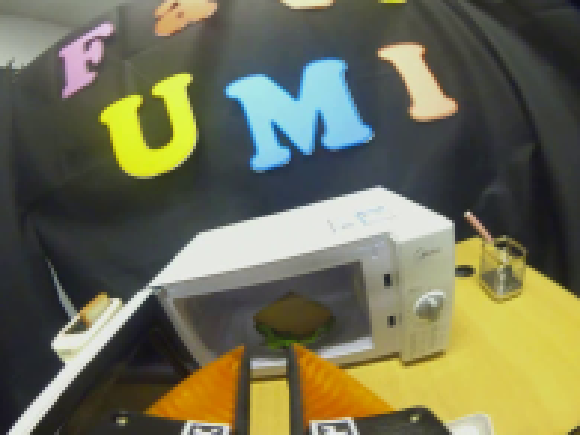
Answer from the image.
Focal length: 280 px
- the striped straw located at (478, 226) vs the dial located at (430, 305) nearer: The dial.
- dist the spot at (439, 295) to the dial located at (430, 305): 19 millimetres.
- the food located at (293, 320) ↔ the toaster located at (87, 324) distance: 380 millimetres.
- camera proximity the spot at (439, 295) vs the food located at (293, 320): The spot at (439, 295).
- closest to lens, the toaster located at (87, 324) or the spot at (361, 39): The toaster located at (87, 324).
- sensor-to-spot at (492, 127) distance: 654 millimetres.
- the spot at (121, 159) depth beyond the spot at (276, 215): 138 millimetres.
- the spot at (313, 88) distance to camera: 686 millimetres.
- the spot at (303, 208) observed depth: 568 millimetres.
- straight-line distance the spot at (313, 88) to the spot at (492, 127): 551 millimetres.
